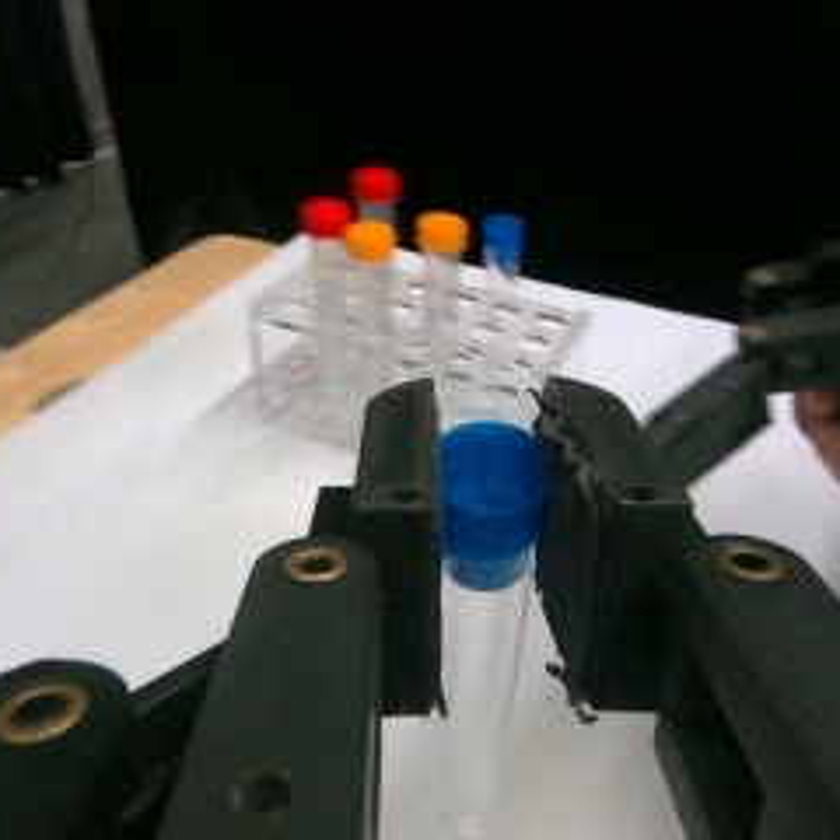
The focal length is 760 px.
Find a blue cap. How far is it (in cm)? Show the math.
Location: (491, 495)
Endpoints: (493, 421), (493, 589)
Size in pixels = 589 − 421 = 168 px
True size ≈ 2.1 cm
Distance from the camera = focal length × true size ÷ size in pixels = 760 × 2.1 ÷ 168 = 9.5 cm
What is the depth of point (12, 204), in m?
2.250
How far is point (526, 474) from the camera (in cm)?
9.1
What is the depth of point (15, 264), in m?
1.950
